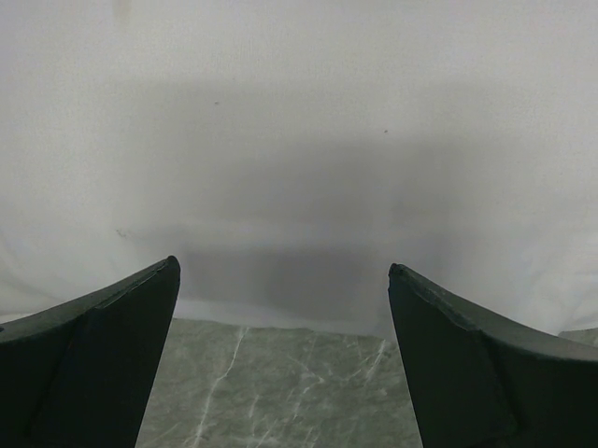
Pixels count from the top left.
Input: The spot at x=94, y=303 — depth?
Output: 9.5 cm
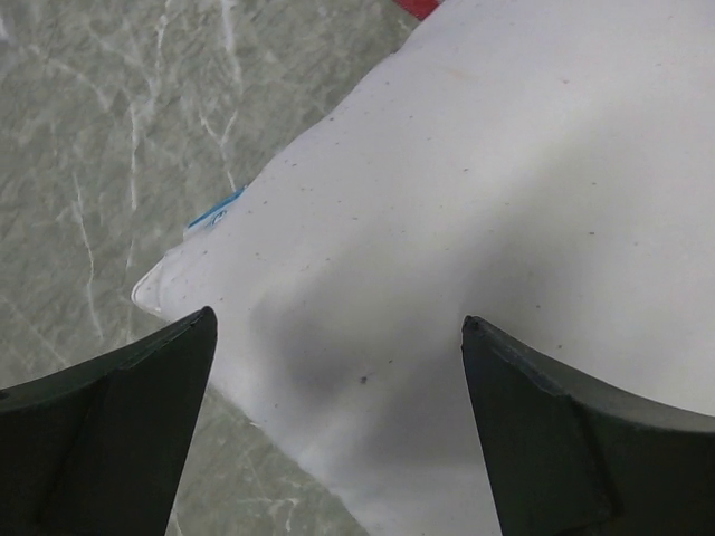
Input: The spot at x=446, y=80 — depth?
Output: 16.3 cm
